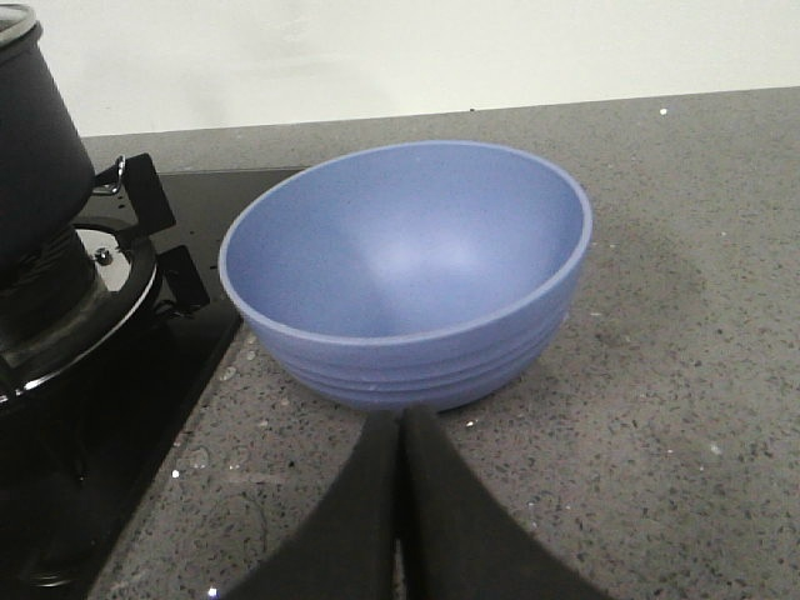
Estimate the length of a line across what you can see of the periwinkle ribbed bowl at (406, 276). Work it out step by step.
Real size ≈ 12.9 cm
Edge pixels: (219, 276), (578, 276)
Size in pixels = 578 - 219 = 359 px
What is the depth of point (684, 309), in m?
0.29
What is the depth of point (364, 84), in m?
0.53
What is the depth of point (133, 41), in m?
0.54
